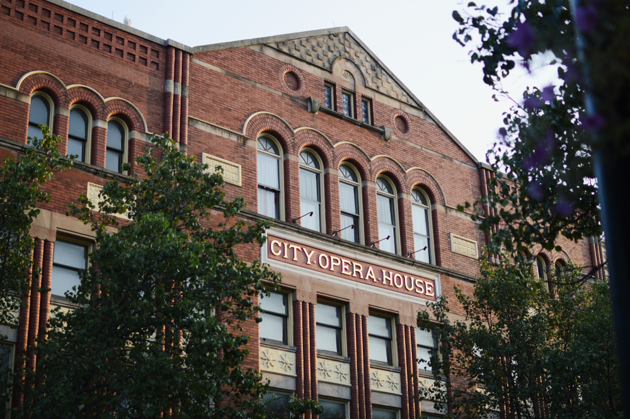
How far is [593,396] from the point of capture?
17672 mm

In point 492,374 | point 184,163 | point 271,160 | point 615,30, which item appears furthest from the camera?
point 271,160

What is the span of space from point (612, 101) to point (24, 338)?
14.4 meters

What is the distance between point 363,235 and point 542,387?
7318mm

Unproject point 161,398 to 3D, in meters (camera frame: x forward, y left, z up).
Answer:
(11.97, 2.32, -2.86)

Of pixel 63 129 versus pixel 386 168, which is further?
pixel 386 168

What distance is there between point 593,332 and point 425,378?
19.0ft

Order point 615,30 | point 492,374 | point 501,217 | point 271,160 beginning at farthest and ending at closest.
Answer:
point 271,160 → point 492,374 → point 501,217 → point 615,30

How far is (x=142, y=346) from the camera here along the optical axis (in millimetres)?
12828

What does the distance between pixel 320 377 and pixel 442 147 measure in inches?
393

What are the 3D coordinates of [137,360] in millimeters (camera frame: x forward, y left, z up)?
(12539, 2807, -2383)

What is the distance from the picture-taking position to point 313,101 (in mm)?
23516

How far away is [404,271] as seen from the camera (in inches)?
923

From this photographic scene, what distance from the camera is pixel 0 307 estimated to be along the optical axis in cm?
1345

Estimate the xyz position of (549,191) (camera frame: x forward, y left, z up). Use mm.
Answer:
(10508, -3112, 242)

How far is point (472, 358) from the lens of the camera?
757 inches

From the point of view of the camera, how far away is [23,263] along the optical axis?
1341 centimetres

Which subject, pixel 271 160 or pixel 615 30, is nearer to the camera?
pixel 615 30

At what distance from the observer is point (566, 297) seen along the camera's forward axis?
2016 centimetres

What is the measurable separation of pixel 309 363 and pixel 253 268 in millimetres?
7148

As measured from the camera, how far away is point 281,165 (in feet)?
73.9

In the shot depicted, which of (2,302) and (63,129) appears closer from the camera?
(2,302)

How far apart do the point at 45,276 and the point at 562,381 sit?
450 inches
